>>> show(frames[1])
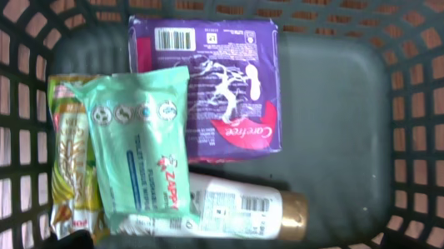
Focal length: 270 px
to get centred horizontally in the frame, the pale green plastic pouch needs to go right.
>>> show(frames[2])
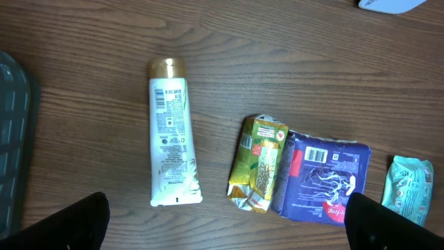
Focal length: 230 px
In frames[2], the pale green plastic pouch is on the right.
